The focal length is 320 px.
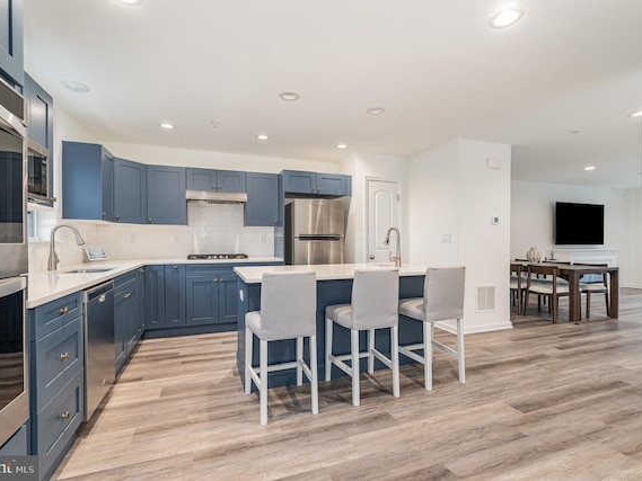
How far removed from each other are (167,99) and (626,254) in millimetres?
10599

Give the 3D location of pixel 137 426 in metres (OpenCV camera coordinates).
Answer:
(-1.17, 1.19, 2.06)

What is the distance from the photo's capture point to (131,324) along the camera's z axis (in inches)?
125

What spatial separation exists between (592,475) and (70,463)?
2707 mm

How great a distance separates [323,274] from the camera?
263 cm

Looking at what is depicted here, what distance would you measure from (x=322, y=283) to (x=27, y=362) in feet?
6.14

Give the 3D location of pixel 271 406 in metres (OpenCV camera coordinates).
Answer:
(-0.36, 1.19, 2.32)

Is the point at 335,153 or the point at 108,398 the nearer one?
the point at 108,398

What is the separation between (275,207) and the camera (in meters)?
4.69

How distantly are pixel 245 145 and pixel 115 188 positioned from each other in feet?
5.44

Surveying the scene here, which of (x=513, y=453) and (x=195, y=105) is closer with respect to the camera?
(x=513, y=453)

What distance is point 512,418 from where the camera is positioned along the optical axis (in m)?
2.16

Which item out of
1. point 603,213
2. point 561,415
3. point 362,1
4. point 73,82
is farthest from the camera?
point 603,213

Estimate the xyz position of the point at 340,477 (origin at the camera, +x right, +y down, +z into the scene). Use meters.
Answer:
(0.10, 1.19, 1.62)

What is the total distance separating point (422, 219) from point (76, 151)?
432 cm

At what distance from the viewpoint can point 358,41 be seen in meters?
2.09

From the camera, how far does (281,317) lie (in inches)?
84.0

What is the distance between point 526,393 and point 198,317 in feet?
11.5

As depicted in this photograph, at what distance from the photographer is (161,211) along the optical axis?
421cm

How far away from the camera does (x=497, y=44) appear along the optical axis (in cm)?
210

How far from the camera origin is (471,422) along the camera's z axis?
83.0 inches

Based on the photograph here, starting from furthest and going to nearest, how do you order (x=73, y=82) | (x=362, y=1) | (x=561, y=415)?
1. (x=73, y=82)
2. (x=561, y=415)
3. (x=362, y=1)

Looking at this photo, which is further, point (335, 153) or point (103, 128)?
point (335, 153)
